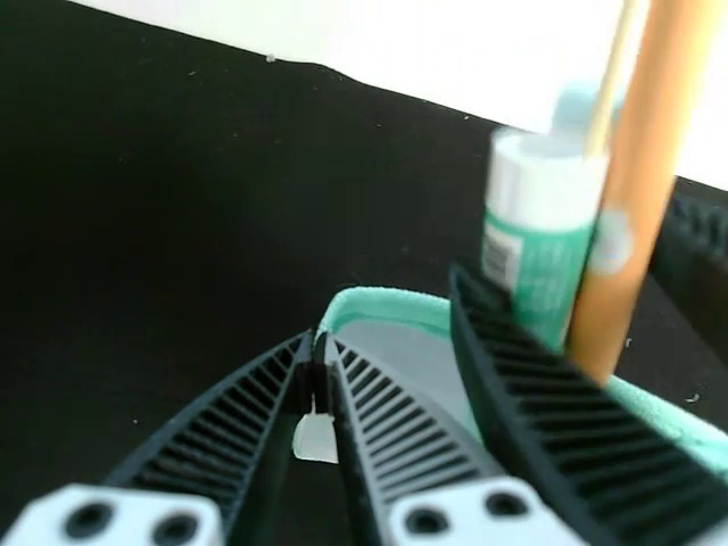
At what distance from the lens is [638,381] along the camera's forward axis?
31.8cm

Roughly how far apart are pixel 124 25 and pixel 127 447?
24.9cm

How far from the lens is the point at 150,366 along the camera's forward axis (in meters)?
0.278

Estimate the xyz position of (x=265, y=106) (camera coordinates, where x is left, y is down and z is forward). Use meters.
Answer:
(0.054, -0.099, 0.322)

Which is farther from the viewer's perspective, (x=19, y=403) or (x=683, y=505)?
(x=19, y=403)

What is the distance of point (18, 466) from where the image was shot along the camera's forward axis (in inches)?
10.16

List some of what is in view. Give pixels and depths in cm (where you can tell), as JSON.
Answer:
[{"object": "glue stick", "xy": [540, 251]}, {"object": "pouch", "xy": [381, 298], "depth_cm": 16.9}]

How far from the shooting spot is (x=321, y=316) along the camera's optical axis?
290mm

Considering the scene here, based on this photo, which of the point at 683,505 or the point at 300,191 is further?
the point at 300,191

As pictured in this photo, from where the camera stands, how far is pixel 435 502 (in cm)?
7.2

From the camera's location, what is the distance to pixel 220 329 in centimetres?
28.8

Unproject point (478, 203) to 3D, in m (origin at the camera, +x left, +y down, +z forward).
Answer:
(-0.080, -0.040, 0.328)

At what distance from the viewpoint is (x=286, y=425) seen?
11.2cm

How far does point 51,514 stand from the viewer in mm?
70

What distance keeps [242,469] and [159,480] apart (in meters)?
0.013

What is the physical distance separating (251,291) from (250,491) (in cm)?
21.6

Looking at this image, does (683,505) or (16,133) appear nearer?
(683,505)
